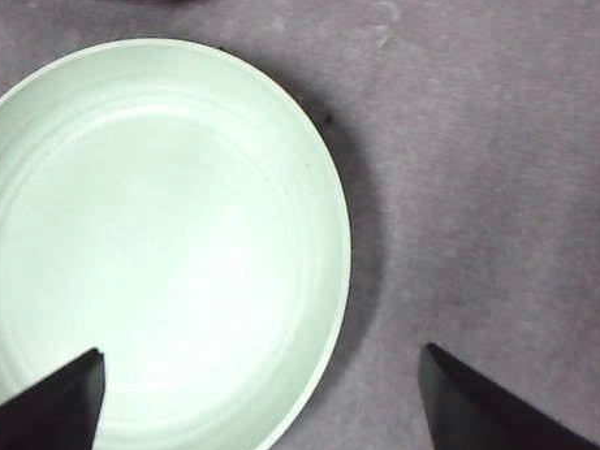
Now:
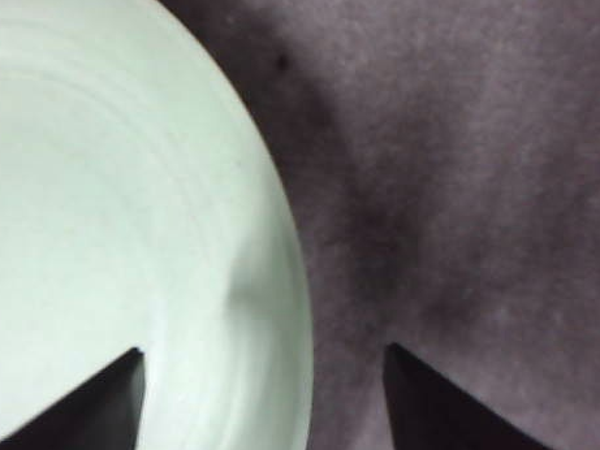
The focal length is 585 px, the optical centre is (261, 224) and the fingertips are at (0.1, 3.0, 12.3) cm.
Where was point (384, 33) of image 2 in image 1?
[384, 105]
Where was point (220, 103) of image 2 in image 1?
[302, 129]
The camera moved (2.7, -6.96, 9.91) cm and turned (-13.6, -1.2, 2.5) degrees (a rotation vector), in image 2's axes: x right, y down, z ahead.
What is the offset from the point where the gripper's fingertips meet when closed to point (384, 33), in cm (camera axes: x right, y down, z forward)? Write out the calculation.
Match in image 1: (384, 105)
Lens distortion: small
With the camera's turn undone = (384, 105) rotated by (13.6, 1.2, -2.5) degrees = (399, -57)
Disparity in y = -57 - 33 = -90 px
Pixels from centre = -57 - 224 = -281 px
Depth = (focal length × move down - pixels from centre × move ahead) / disparity = (585 × (-6.96) - (-281) × 9.91) / (-90) = (-4071.6 - (-2784.71)) / (-90) = -1286.89 / (-90) = 14.3 cm
Right of the camera = (x - centre x) × depth / focal length = (384 - 261) × 14.3 / 585 = 3.0 cm
Down from the camera = (y - centre y) × depth / focal length = (33 - 224) × 14.3 / 585 = -4.7 cm
From the fingertips = (right, down, depth) - fingertips = (3.0, -4.7, 14.3) - (0.1, 3.0, 12.3) = (2.9, -7.7, 2.0) cm
Between the fingers? no
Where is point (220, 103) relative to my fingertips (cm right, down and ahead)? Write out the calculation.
Match in image 1: (302, 129)
Lens distortion: small
With the camera's turn undone = (302, 129) rotated by (13.6, 1.2, -2.5) degrees = (310, -25)
Disparity in y = -25 - 103 = -128 px
Pixels from centre = -25 - 224 = -249 px
Depth = (focal length × move down - pixels from centre × move ahead) / disparity = (585 × (-6.96) - (-249) × 9.91) / (-128) = (-4071.6 - (-2467.59)) / (-128) = -1604.01 / (-128) = 12.5 cm
Right of the camera = (x - centre x) × depth / focal length = (220 - 261) × 12.5 / 585 = -0.9 cm
Down from the camera = (y - centre y) × depth / focal length = (103 - 224) × 12.5 / 585 = -2.6 cm
From the fingertips = (right, down, depth) - fingertips = (-0.9, -2.6, 12.5) - (0.1, 3.0, 12.3) = (-1.0, -5.6, 0.2) cm
Between the fingers? no
